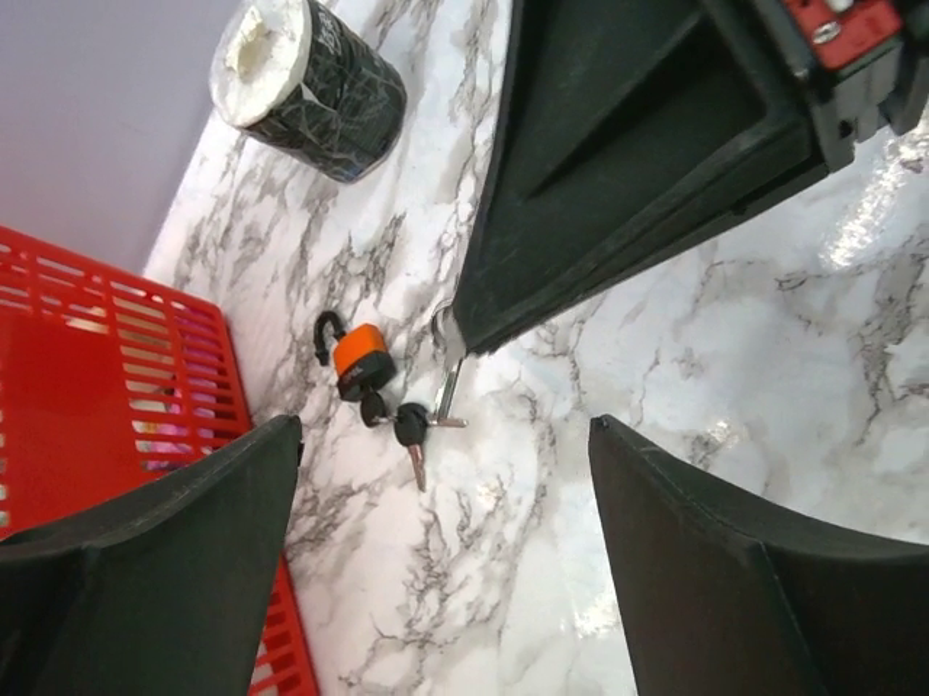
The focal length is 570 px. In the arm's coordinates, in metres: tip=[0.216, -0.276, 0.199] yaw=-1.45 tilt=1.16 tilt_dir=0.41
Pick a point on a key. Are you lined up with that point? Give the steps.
Key: at (375, 413)
Spot straight below the gripper: (647, 447)
Error right in the image ≈ -0.181 m
Error up in the image ≈ 0.027 m
Image right, in the arm's axes = (cos(yaw), sin(yaw)) = (cos(-1.45), sin(-1.45)) = (0.121, -0.993)
Image up, in the arm's axes = (-sin(yaw), cos(yaw)) = (0.993, 0.121)
Move = error right · image right + error up · image up = -0.181 · (0.121, -0.993) + 0.027 · (0.993, 0.121) = (0.005, 0.183) m
New position = tip + move = (0.216, -0.276) + (0.005, 0.183) = (0.221, -0.093) m
Length of the move = √(0.005² + 0.183²) = 0.183 m
Lined up (within 0.02 m)? 0.183 ≥ 0.02, so no
